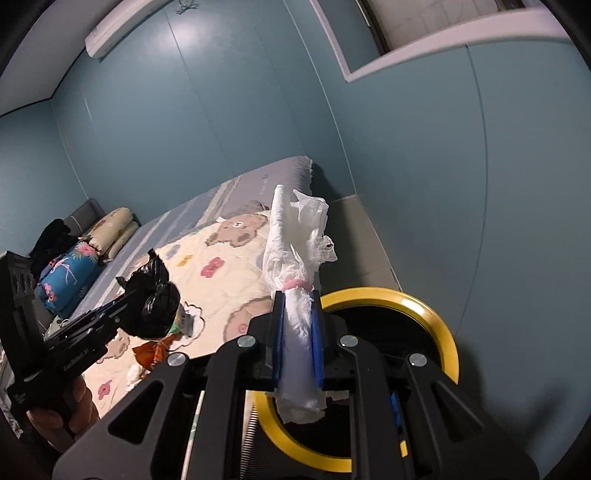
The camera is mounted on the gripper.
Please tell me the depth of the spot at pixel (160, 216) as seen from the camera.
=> 1.83 m
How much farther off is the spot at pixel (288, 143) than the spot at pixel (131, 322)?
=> 1.43 m
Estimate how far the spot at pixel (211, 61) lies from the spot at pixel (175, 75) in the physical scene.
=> 0.32 m
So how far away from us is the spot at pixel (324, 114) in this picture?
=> 1.44 m
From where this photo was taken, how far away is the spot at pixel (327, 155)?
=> 1.62 m
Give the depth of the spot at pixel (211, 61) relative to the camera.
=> 1.19 m
